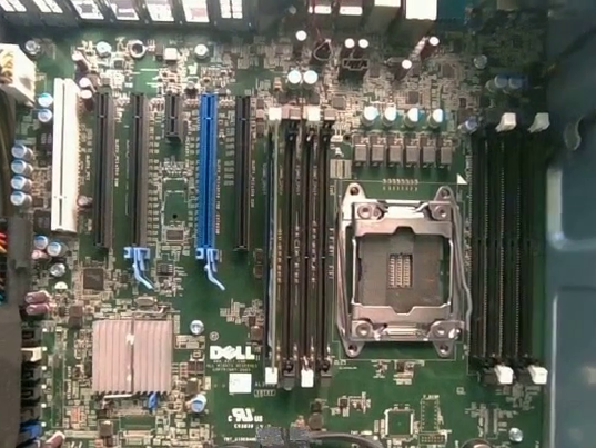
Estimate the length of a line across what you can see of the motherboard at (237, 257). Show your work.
True span ≈ 30.4 cm
Endpoints: (32, 257), (542, 257)
Span in pixels = 542 − 32 = 510 px
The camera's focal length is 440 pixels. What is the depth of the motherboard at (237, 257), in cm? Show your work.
Distance = focal length × true span ÷ span in pixels = 440 × 30.4 ÷ 510 = 26.2 cm
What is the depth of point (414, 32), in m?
0.253
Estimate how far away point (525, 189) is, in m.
0.265
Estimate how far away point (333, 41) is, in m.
0.265
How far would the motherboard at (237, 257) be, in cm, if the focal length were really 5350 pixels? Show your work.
Distance = focal length × true span ÷ span in pixels = 5350 × 30.4 ÷ 510 = 318.9 cm
